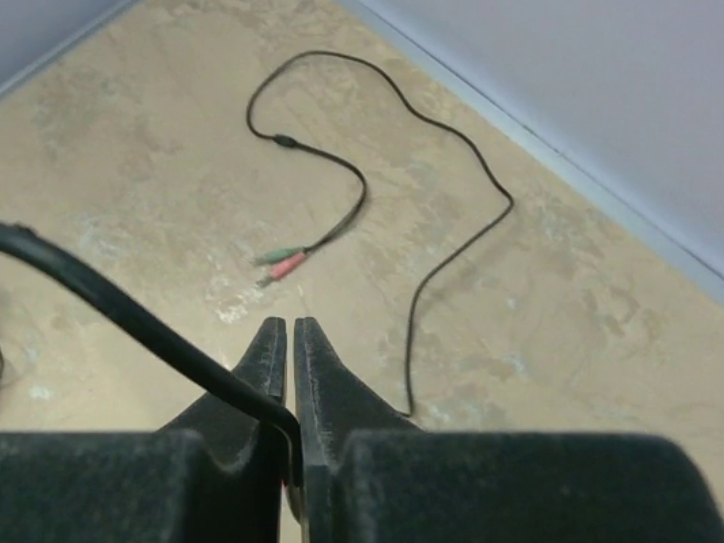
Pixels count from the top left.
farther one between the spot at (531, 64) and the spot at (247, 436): the spot at (531, 64)
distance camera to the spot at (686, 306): 466 millimetres
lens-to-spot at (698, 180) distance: 437 millimetres
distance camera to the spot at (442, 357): 463 millimetres
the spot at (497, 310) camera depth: 475 millimetres
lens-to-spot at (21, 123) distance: 591 millimetres
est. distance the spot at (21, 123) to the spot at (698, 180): 624 millimetres
